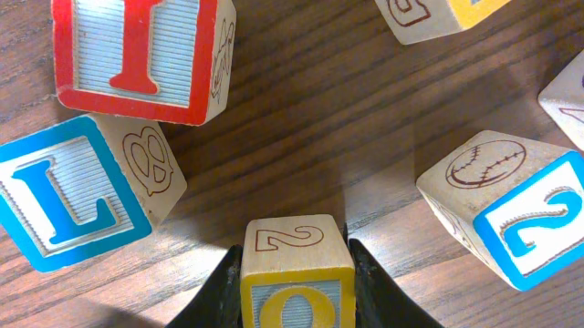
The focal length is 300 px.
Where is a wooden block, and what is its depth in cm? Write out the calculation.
Position in the image: (297, 262)
Endpoints: (242, 271), (354, 271)
Apparent size = 354 − 242 = 112 px
Physical size ≈ 3.0 cm
Depth = focal length × physical size ÷ apparent size = 300 × 3.0 ÷ 112 = 8.0 cm
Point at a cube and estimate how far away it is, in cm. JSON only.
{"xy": [562, 95], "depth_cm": 8.7}
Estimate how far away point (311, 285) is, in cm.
7.9
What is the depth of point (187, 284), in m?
0.11
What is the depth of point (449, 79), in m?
0.09
